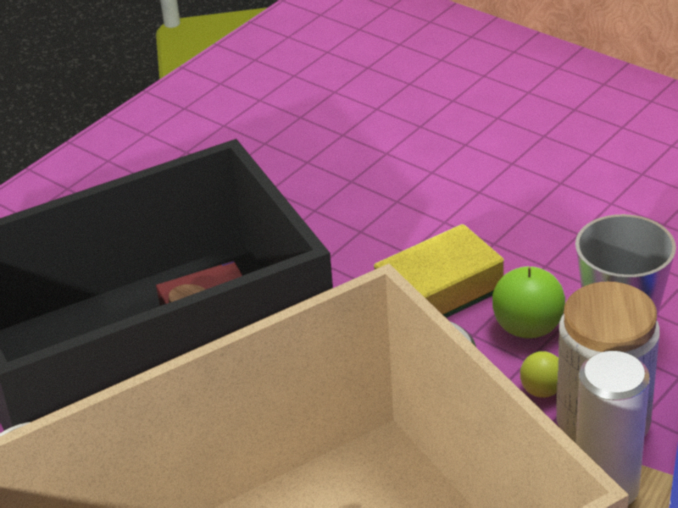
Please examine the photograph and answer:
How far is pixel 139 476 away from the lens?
1239 mm

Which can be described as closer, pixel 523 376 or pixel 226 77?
pixel 523 376

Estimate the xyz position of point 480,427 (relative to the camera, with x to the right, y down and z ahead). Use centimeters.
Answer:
(10.9, 13.3, 121.8)

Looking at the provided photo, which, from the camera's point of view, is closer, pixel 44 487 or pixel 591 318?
pixel 44 487

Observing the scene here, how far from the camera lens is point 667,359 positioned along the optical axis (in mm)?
1414

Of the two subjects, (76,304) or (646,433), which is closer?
(646,433)

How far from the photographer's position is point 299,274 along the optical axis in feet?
4.487

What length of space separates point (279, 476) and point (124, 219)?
311 mm

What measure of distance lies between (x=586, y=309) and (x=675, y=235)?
0.304 metres

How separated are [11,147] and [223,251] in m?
1.875

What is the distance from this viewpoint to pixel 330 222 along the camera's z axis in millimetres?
1596

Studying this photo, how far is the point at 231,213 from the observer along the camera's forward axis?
1546 millimetres

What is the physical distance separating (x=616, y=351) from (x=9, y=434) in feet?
1.527

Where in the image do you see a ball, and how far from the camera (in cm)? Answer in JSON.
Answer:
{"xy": [540, 374], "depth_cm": 136.1}

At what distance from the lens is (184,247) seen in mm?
1542

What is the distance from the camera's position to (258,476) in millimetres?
1316

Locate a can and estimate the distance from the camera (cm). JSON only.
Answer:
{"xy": [614, 416], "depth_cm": 120.7}

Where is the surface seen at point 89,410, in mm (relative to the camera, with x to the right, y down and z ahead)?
(-185, 116, 1173)

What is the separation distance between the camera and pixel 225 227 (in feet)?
5.093
